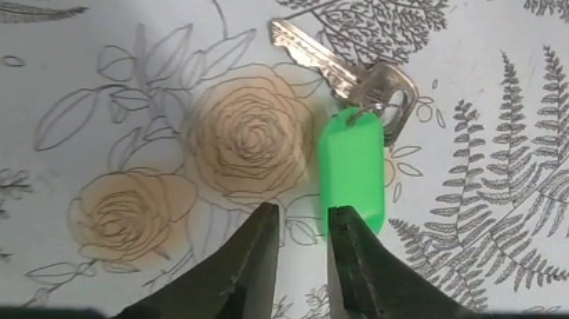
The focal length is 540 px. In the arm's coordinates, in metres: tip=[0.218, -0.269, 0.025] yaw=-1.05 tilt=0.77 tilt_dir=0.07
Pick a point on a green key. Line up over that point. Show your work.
Green key: at (351, 145)
Spot straight below the gripper: (280, 201)
Error right in the picture ≈ 0.018 m
Error up in the picture ≈ 0.017 m
Picture right, in the arm's axes = (cos(yaw), sin(yaw)) = (cos(-1.05), sin(-1.05)) = (0.498, -0.867)
Picture up, in the arm's axes = (-sin(yaw), cos(yaw)) = (0.867, 0.498)
Move = error right × picture right + error up × picture up = 0.018 × (0.498, -0.867) + 0.017 × (0.867, 0.498) = (0.024, -0.007) m
Goal = tip + move = (0.218, -0.269) + (0.024, -0.007) = (0.242, -0.276) m
Length of the move = √(0.024² + (-0.007)²) = 0.025 m
Lined up already (within 0.02 m)? 0.025 ≥ 0.02, so no
